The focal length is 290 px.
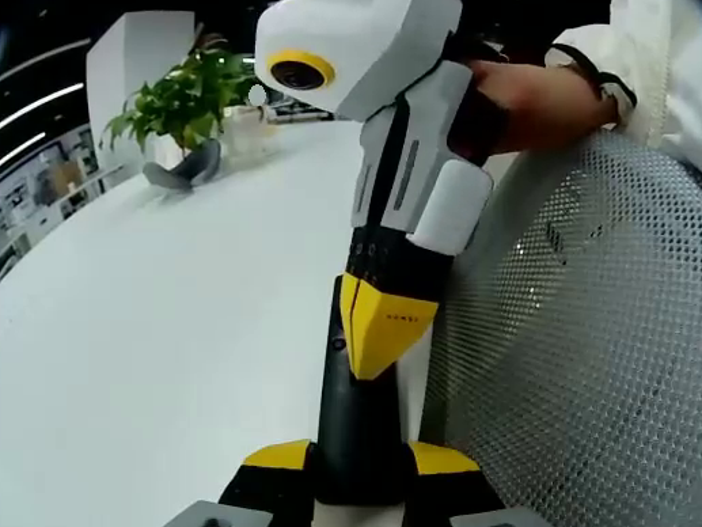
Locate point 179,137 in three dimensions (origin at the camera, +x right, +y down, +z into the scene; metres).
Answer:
(-0.380, -0.291, 0.515)

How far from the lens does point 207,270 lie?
0.250 m

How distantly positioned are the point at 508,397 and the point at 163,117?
0.715m

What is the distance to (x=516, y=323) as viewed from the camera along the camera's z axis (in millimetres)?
132

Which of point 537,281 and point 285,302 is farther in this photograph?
point 285,302

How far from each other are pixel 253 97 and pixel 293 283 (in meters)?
0.621

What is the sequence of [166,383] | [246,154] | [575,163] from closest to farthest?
[575,163] < [166,383] < [246,154]

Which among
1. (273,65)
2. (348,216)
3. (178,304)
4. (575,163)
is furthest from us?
(348,216)

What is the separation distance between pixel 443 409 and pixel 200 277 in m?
0.229

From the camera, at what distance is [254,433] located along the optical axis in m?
0.122

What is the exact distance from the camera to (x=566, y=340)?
0.319ft

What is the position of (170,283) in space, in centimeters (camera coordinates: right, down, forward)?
(-17.5, 1.4, 23.8)

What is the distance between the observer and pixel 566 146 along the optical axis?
0.120 m

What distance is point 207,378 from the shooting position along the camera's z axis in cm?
15.1

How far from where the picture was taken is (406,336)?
10.8 cm

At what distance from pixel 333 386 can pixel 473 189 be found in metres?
0.108

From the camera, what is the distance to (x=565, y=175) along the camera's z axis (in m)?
0.124

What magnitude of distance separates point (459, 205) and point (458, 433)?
123mm

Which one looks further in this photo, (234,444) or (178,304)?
(178,304)

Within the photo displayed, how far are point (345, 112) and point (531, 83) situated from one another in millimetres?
89

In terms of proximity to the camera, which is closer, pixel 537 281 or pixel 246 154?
pixel 537 281

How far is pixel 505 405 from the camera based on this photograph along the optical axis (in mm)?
113

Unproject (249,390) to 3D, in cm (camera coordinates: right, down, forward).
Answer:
(-5.9, 7.1, 14.5)
